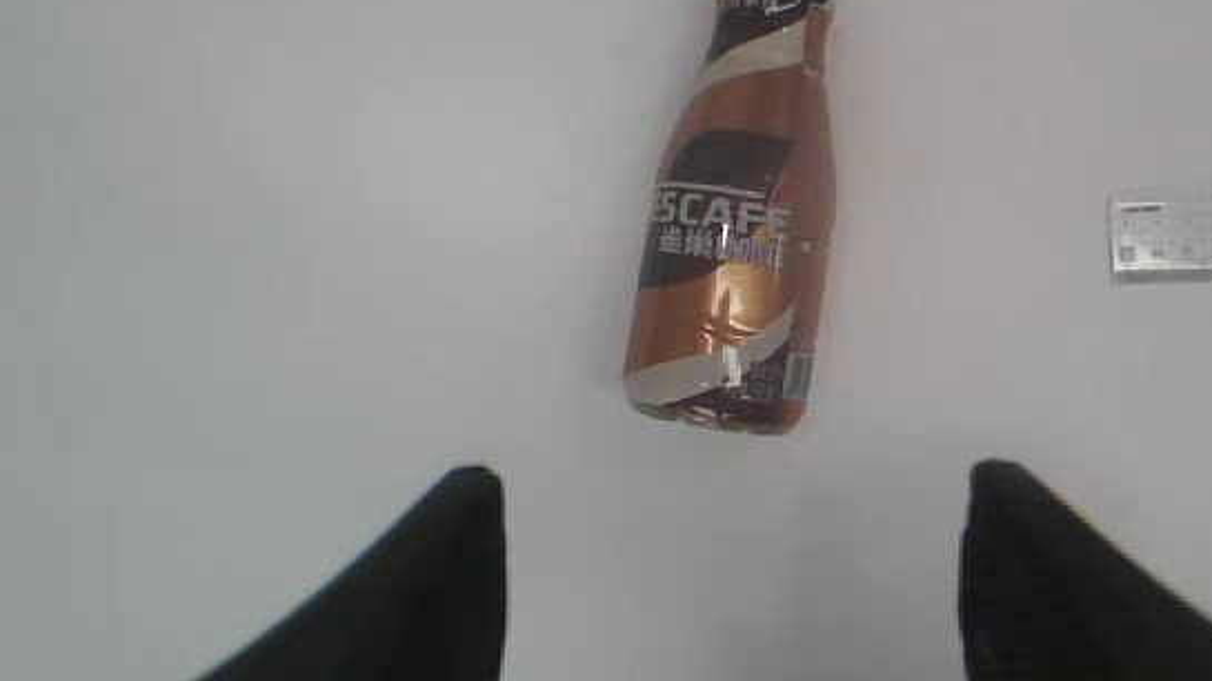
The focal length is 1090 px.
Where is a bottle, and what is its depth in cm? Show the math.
Pixel: (743, 192)
Endpoints: (669, 146), (833, 172)
Span in pixels = sqrt((833 - 669)^2 + (172 - 146)^2) = 166 px
Real span ≈ 5.0 cm
Depth = focal length * real span / span in pixels = 1090 * 5.0 / 166 = 32.8 cm
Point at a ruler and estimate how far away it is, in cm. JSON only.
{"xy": [1168, 234], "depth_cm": 37.3}
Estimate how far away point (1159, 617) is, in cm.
8.6
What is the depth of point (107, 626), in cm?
36.0
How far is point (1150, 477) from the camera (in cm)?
37.2
